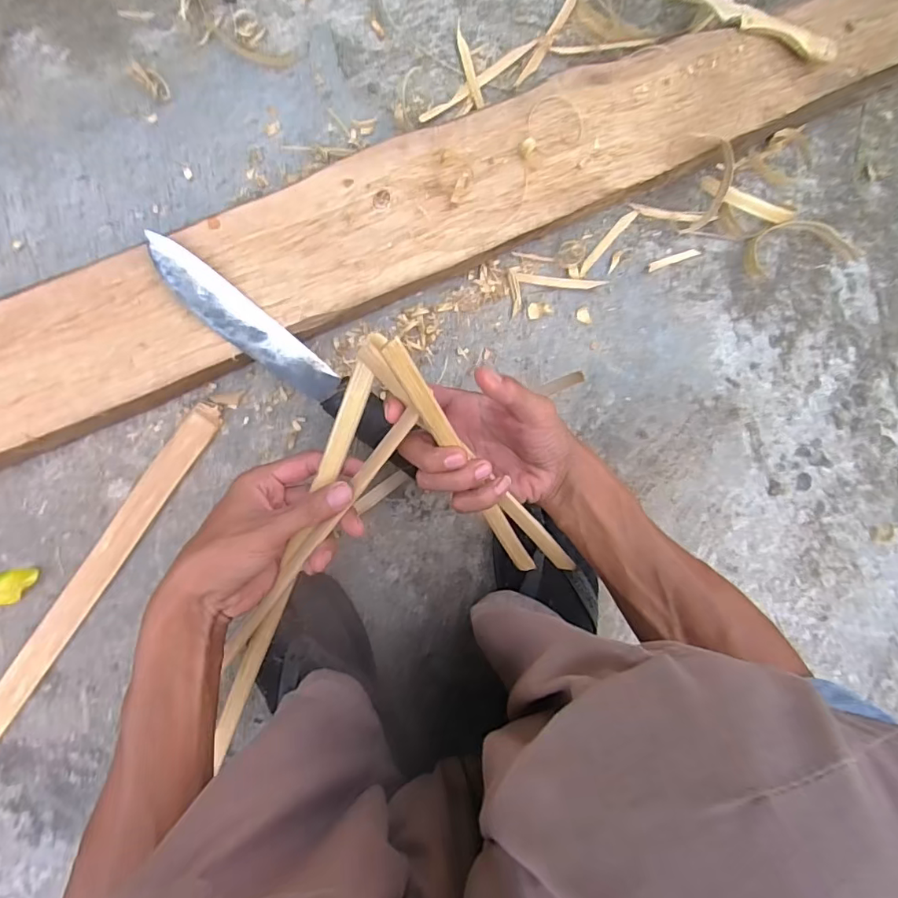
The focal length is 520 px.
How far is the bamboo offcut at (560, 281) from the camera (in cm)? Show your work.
Endpoints: (514, 276), (604, 285)
True span: about 9.3 cm
Span in the image = sqrt((604 - 514)^2 + (285 - 276)^2) = 90 px
Distance = focal length * true span / span in the image = 520 * 9.3 / 90 = 53.7 cm
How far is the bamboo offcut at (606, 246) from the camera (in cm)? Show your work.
Endpoints: (635, 210), (577, 275)
True span: about 9.0 cm
Span in the image = sqrt((635 - 577)^2 + (275 - 210)^2) = 87 px
Distance = focal length * true span / span in the image = 520 * 9.0 / 87 = 53.8 cm
